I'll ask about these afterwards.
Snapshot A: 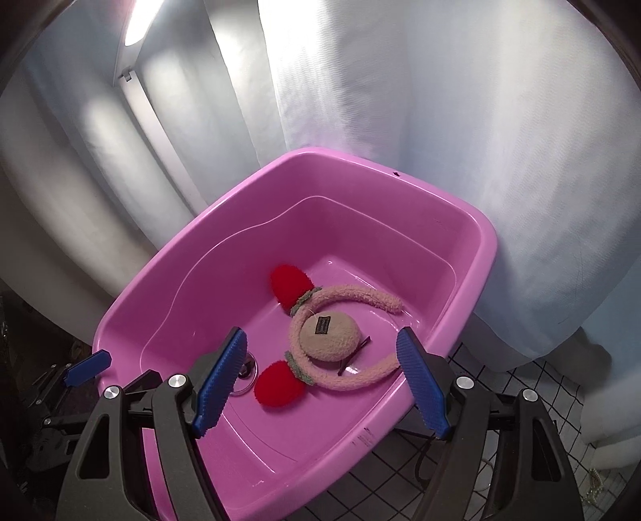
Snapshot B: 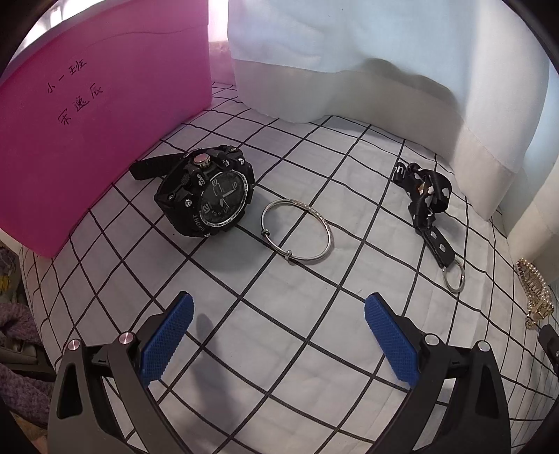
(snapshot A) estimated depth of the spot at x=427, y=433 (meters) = 0.235
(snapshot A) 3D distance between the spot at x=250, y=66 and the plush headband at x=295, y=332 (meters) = 0.364
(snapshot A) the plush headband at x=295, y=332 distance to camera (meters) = 0.312
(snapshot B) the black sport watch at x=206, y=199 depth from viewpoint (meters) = 0.117
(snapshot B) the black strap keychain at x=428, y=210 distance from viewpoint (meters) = 0.139
